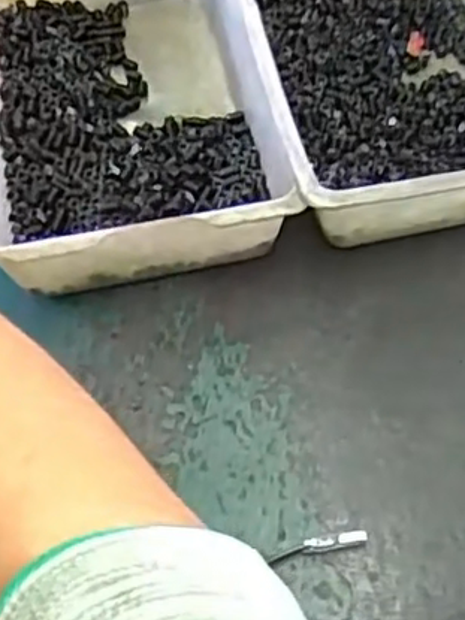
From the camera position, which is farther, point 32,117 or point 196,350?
point 32,117

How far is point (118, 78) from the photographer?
0.432m

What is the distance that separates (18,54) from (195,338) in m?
0.184

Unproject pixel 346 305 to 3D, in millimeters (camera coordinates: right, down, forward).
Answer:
(50, -2, 370)

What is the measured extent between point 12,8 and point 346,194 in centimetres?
23.0

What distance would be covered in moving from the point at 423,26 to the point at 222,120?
12.3cm

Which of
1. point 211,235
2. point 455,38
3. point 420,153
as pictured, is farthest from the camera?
point 455,38

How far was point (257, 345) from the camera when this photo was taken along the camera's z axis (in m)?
0.361

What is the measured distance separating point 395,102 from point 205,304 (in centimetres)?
13.6

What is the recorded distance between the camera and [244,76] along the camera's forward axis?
405 millimetres

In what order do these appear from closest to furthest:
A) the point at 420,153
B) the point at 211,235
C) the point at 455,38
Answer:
1. the point at 211,235
2. the point at 420,153
3. the point at 455,38

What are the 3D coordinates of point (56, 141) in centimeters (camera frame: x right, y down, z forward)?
(-8.2, -7.9, 39.7)

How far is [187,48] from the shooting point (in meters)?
0.445

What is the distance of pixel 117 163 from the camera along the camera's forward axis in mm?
388

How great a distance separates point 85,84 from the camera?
1.390 feet

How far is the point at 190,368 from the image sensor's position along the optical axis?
357 mm

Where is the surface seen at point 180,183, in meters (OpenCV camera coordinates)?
(-0.024, -0.058, 0.383)

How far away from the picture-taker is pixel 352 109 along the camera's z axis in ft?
1.280

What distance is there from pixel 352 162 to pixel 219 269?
0.078 m

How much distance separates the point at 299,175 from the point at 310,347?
76 mm

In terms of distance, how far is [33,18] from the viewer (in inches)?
17.50

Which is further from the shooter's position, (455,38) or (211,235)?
(455,38)

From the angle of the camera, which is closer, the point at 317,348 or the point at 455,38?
the point at 317,348
